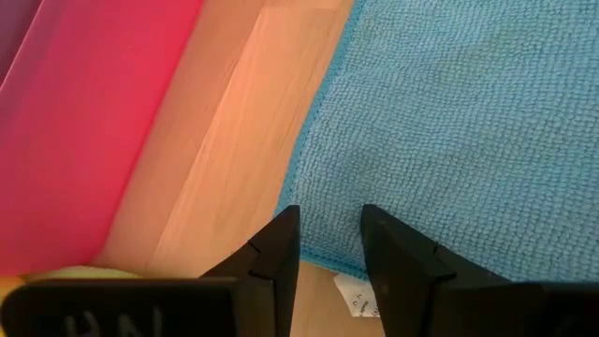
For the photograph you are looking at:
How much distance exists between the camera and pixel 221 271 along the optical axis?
62 millimetres

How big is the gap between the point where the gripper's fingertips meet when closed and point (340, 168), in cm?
2.1

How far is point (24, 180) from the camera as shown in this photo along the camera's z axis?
127 millimetres

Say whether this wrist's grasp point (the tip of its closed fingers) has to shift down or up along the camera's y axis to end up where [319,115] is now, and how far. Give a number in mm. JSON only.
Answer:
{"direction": "up", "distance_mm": 42}

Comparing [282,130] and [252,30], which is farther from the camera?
[252,30]

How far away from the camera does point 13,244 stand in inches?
5.10

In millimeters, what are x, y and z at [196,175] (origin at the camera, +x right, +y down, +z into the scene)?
(-54, 2, 153)

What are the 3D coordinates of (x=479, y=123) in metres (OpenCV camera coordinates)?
(0.060, -0.016, 0.102)

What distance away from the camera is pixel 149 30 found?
16.3 cm

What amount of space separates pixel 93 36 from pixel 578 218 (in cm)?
19.8

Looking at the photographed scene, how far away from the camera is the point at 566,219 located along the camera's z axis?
3.39 inches

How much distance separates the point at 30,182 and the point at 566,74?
0.207 m

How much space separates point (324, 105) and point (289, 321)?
3.17 inches

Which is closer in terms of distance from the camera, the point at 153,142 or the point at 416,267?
the point at 416,267

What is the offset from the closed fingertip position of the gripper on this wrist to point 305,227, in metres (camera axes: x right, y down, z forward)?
(-0.009, 0.002, 0.005)

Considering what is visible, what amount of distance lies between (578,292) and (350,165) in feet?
0.268

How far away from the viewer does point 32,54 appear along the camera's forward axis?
119 millimetres

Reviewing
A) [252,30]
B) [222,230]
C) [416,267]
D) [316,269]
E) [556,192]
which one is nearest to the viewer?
[416,267]

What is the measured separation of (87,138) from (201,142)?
5.4 centimetres

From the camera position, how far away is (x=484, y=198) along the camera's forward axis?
0.095m

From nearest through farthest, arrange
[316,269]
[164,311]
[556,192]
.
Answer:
[164,311]
[556,192]
[316,269]

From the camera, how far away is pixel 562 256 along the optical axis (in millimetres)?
85

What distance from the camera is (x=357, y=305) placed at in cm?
10.5

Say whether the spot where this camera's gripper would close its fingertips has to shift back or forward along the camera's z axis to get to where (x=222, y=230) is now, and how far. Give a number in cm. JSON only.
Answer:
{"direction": "forward", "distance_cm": 2.8}

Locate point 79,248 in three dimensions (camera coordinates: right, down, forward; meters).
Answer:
(-0.116, 0.040, 0.156)

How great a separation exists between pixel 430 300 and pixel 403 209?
4.7cm

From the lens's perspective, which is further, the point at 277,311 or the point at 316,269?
the point at 316,269
